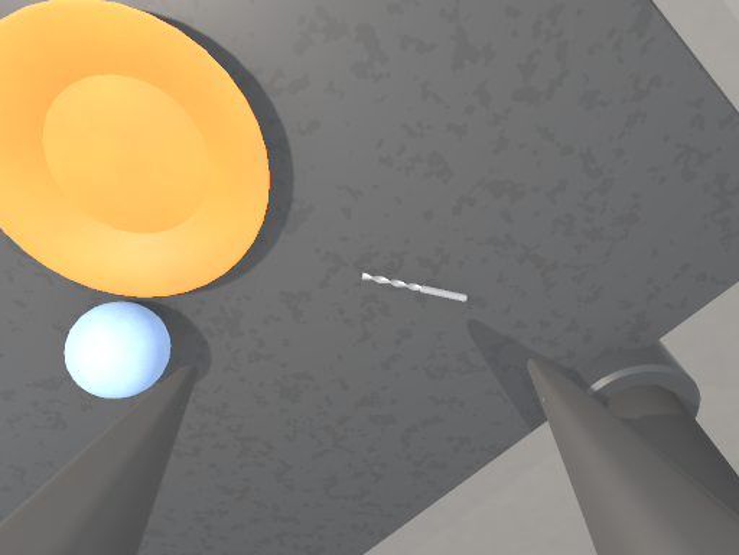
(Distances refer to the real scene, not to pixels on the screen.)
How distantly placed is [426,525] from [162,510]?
1599 millimetres

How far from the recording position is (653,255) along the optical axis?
322 millimetres

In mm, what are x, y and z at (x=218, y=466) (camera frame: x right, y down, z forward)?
(-116, 145, 404)

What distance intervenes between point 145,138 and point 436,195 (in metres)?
0.16

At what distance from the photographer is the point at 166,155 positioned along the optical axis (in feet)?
0.92

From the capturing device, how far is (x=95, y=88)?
26.2 cm

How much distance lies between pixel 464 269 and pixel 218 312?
0.516 ft

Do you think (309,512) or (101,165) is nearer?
(101,165)

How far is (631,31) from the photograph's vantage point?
0.26 meters

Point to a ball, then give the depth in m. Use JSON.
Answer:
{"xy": [117, 350], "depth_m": 0.286}

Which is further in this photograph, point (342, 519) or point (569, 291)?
point (342, 519)

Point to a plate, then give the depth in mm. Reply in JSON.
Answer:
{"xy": [124, 151], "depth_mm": 278}

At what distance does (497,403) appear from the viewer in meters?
0.38

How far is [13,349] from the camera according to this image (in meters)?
0.34

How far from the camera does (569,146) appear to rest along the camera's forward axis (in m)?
0.29

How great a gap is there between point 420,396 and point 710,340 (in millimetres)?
1419

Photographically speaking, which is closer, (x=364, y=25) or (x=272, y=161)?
(x=364, y=25)

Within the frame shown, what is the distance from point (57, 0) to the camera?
0.754ft

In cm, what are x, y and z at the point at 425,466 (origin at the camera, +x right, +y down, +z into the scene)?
(4.3, 14.7, 41.0)
